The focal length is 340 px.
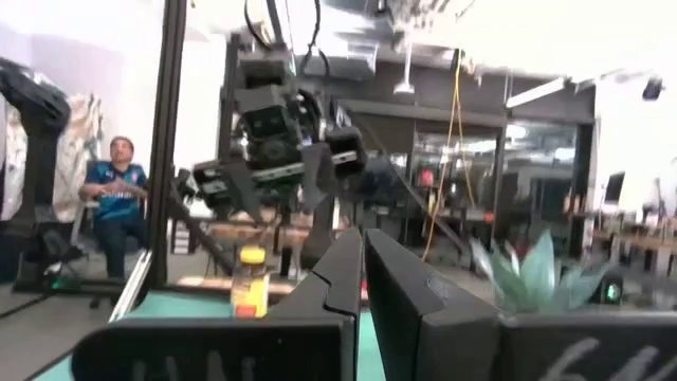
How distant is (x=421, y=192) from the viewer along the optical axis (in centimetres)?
434.9

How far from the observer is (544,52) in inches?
154.64

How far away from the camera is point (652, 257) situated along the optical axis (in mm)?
2600

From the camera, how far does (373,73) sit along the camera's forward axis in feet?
14.165

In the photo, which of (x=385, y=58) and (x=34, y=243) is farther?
(x=385, y=58)

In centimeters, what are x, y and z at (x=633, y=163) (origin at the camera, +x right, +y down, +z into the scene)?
(321.1, -29.4, 370.0)

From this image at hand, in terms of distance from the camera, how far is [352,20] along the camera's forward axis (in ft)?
12.042

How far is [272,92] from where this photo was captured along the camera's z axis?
0.331 meters

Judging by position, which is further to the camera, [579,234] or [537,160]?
[537,160]

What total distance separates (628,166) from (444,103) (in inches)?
82.61

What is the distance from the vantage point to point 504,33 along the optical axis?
12.293 feet

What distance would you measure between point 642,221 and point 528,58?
7.329ft

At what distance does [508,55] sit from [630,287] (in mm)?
2797

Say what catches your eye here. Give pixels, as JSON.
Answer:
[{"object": "person", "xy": [111, 191]}]

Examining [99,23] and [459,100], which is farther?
[459,100]

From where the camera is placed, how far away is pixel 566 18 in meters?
3.453

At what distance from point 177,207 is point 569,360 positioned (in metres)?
0.806

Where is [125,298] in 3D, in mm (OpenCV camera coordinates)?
(-410, 210, 665)
